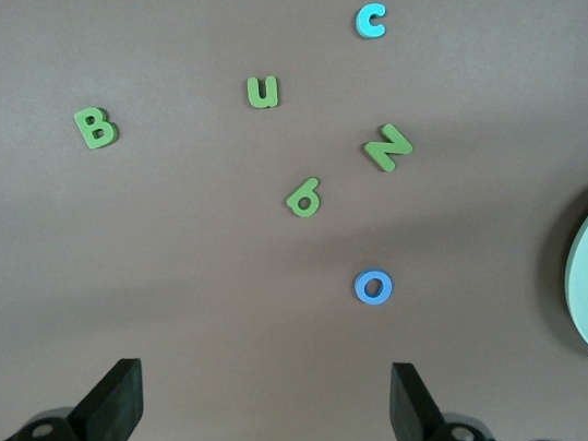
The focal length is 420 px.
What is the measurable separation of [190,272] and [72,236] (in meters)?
0.106

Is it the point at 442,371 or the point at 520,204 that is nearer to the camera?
the point at 520,204

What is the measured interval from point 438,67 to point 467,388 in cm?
30.9

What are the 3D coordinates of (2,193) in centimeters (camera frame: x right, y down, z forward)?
(-24.6, -2.3, 35.4)

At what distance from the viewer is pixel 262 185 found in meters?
0.364

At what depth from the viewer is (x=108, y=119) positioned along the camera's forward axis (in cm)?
34.5

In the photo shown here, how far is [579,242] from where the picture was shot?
1.195 ft

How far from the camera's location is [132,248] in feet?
1.216

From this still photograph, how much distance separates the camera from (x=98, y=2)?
32.5 centimetres

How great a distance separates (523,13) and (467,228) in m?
0.183

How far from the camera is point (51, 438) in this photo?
0.101 m

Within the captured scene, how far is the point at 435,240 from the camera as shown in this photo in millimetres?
384

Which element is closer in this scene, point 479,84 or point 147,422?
point 479,84

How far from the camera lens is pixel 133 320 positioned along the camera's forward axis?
1.267 feet

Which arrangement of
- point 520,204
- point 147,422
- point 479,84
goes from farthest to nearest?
point 147,422 → point 520,204 → point 479,84

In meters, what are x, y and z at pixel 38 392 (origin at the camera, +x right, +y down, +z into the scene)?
(-0.243, 0.164, 0.398)

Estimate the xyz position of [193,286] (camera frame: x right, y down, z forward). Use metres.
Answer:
(-0.091, 0.060, 0.382)

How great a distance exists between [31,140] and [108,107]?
7.1cm

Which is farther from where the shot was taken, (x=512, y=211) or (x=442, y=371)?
(x=442, y=371)

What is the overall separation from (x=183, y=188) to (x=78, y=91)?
113 millimetres

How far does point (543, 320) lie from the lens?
408 millimetres

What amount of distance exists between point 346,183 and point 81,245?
9.35 inches

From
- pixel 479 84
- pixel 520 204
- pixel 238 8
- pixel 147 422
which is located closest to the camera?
pixel 238 8
